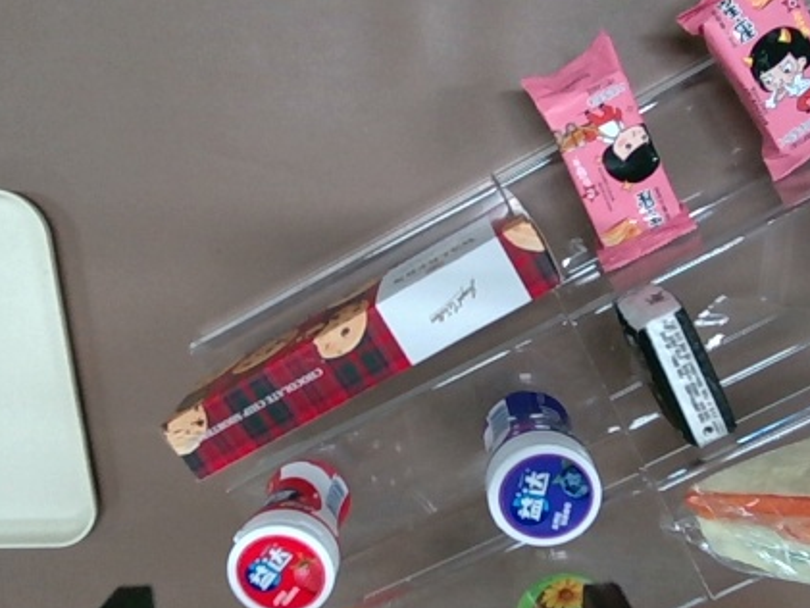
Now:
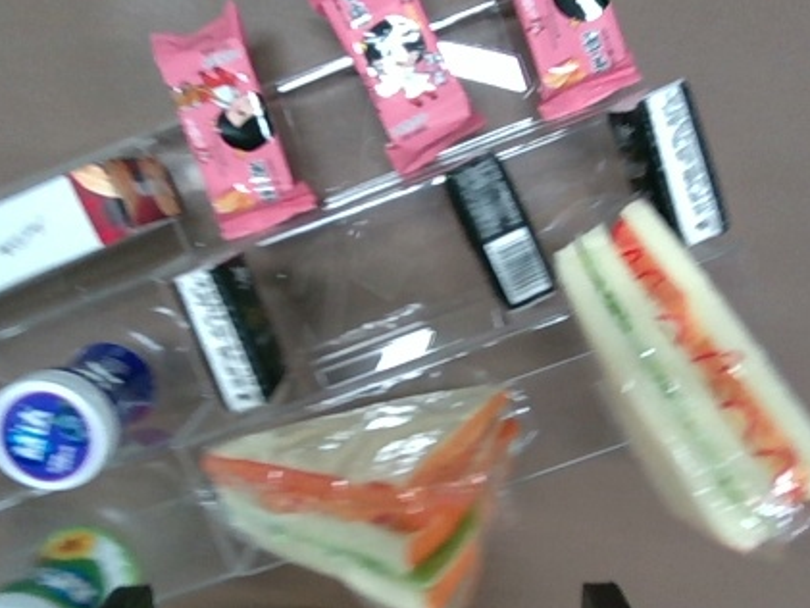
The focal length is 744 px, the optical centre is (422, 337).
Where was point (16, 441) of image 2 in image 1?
[519, 505]
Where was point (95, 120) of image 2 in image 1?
[434, 169]
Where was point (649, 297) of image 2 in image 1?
out of view
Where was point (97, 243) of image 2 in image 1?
[527, 298]
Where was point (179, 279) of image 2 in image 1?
[646, 325]
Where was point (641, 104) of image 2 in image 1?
out of view
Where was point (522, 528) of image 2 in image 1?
out of view
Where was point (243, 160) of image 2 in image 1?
[630, 192]
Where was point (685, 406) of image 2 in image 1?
out of view
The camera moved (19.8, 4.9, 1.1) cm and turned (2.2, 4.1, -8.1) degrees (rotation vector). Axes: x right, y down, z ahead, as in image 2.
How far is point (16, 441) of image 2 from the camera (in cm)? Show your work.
In image 1: (519, 505)
Lens distortion: small
With the camera's turn undone = (519, 505) rotated by (-2.2, -4.1, 8.1) degrees = (439, 543)
Parallax in x = 439 - 16 = 423 px
Pixels from centre = 439 - 422 = 17 px
Depth = (focal length * move right - pixels from centre * move ahead) / parallax = (744 * 19.8 - 17 * 1.1) / 423 = (14731.2 - 18.7) / 423 = 14712.5 / 423 = 34.8 cm
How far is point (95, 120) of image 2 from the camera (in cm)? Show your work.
In image 1: (434, 169)
Lens distortion: small
With the camera's turn undone = (434, 169) rotated by (-2.2, -4.1, 8.1) degrees = (402, 198)
Parallax in x = 402 - 95 = 307 px
Pixels from centre = 402 - 422 = -20 px
Depth = (focal length * move right - pixels from centre * move ahead) / parallax = (744 * 19.8 - (-20) * 1.1) / 307 = (14731.2 - (-22)) / 307 = 14753.2 / 307 = 48.1 cm
